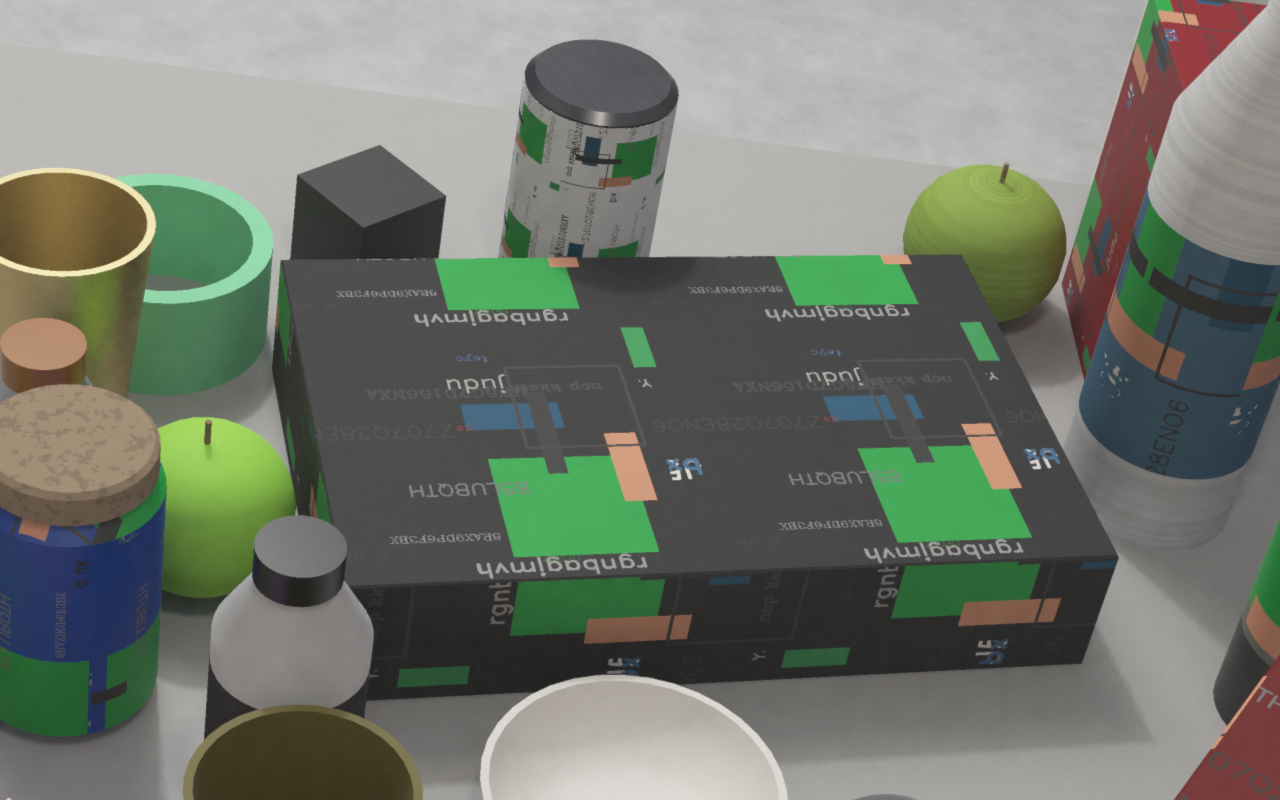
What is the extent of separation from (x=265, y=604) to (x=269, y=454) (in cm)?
14.5

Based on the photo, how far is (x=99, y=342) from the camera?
1.003 meters

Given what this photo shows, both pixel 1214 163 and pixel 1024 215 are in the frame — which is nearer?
pixel 1214 163

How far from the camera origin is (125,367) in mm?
1029

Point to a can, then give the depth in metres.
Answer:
[588, 153], 1.099 metres

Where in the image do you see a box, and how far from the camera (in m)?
[680, 470], 1.017 m

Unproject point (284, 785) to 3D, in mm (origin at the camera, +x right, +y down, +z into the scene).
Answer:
(-116, 126, 864)

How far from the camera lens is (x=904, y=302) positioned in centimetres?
112.7

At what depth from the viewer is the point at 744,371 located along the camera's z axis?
107.2cm

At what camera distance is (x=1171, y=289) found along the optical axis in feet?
3.426

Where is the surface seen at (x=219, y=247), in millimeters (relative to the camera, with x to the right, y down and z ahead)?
(-182, -66, 1145)

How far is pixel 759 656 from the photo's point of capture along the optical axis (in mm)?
1008

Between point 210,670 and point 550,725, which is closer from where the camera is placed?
point 210,670

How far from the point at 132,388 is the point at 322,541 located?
0.265 metres

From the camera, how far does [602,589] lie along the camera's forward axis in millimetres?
967

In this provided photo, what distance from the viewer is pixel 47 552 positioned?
2.885 ft

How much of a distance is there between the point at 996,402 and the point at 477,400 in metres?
0.215

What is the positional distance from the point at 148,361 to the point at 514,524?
0.199 m

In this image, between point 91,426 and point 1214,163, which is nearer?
point 91,426
